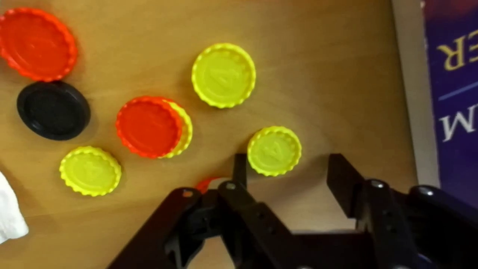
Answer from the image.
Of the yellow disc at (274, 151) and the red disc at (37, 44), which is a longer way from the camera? yellow disc
